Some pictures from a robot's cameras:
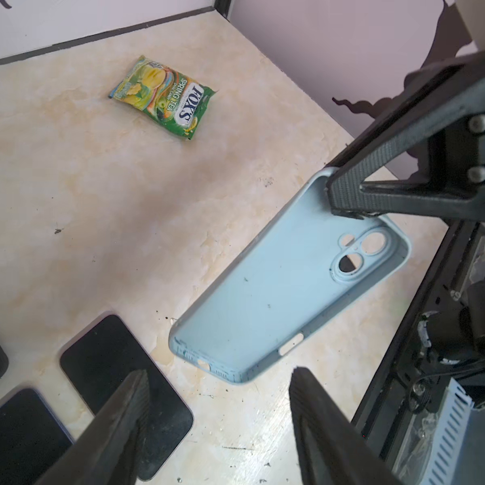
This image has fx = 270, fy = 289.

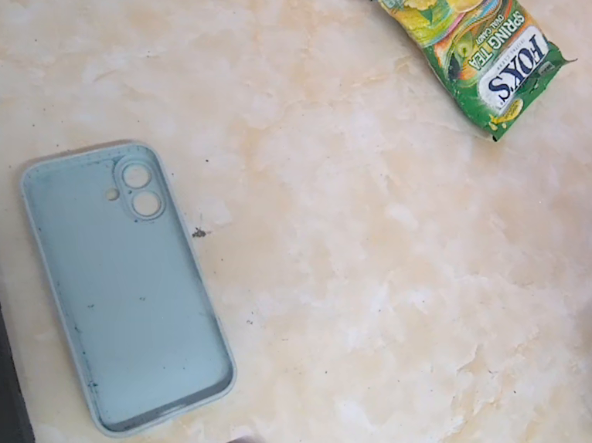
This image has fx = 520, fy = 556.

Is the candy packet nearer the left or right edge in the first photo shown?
left
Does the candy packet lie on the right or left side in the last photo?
right
